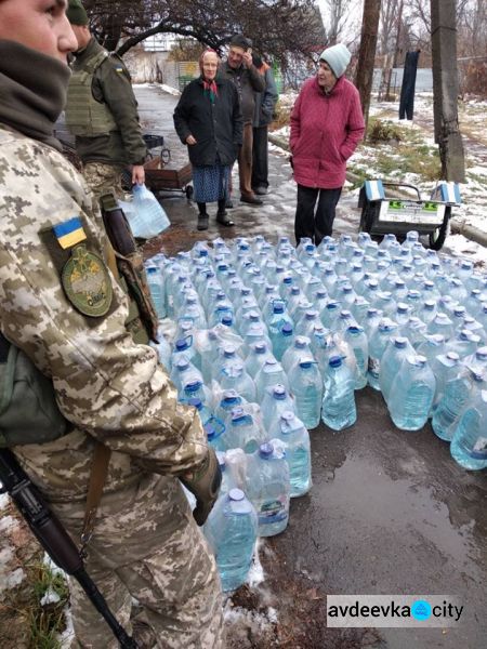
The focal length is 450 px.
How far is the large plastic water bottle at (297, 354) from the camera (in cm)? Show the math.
Endpoints: (281, 363), (310, 341)
Physical span ≈ 24.1 cm
Span in pixels = √((310 - 281)² + (363 - 341)²) = 36 px
Depth = focal length × physical span / span in pixels = 450 × 24.1 / 36 = 301.2 cm
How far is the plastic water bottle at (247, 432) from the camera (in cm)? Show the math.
Endpoints: (246, 404), (246, 454)
Physical span ≈ 27.3 cm
Span in pixels = 454 - 404 = 50 px
Depth = focal length × physical span / span in pixels = 450 × 27.3 / 50 = 245.7 cm
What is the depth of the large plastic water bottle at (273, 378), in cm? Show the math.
Endpoints: (256, 394), (287, 376)
Physical span ≈ 22.2 cm
Span in pixels = √((287 - 256)² + (394 - 376)²) = 36 px
Depth = focal length × physical span / span in pixels = 450 × 22.2 / 36 = 277.5 cm
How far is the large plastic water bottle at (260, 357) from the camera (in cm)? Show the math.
Endpoints: (268, 345), (246, 369)
Physical span ≈ 21.3 cm
Span in pixels = √((268 - 246)² + (369 - 345)²) = 33 px
Depth = focal length × physical span / span in pixels = 450 × 21.3 / 33 = 290.5 cm
